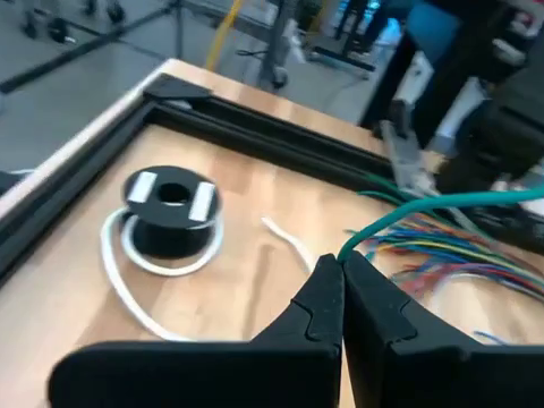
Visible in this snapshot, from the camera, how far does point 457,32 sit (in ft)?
2.14

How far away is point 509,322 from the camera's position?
32.2cm

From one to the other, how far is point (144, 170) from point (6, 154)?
134.5 cm

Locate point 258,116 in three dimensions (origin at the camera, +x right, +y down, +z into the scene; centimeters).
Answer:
(-1.4, -10.5, 44.2)

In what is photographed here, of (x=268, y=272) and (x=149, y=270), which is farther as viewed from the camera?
(x=268, y=272)

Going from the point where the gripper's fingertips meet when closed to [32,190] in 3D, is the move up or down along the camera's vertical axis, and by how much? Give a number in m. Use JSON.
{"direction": "up", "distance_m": 0.029}

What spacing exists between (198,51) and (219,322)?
2660 mm

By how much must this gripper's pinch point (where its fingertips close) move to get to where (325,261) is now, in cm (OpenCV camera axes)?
(-0.7, -0.5, -1.0)

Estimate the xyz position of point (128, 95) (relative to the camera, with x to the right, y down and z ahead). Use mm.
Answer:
(-150, -114, 405)

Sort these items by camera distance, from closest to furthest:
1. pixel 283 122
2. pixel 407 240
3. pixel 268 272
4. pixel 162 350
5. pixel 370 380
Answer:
pixel 162 350 → pixel 370 380 → pixel 268 272 → pixel 407 240 → pixel 283 122

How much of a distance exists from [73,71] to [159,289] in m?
2.01

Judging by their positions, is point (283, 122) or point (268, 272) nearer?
point (268, 272)

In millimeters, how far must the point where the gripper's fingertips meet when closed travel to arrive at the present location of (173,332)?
157

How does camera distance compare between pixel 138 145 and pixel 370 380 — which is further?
pixel 138 145

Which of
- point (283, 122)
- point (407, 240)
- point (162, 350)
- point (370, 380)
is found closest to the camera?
point (162, 350)

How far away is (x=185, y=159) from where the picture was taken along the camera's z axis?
36.4cm

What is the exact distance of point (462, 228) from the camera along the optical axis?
396mm

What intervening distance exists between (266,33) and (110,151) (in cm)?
171.6

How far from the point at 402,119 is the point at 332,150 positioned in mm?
171

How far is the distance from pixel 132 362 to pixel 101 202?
283 millimetres

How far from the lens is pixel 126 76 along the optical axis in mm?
2031

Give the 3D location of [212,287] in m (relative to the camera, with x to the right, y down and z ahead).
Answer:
(-0.041, 0.058, 0.262)

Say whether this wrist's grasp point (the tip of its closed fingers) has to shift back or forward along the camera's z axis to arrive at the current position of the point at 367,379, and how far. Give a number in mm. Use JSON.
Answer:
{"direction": "back", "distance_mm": 35}

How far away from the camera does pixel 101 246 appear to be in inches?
10.31

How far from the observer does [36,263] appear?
239 mm

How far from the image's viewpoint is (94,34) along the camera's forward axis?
7.493 ft

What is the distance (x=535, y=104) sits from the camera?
345 millimetres
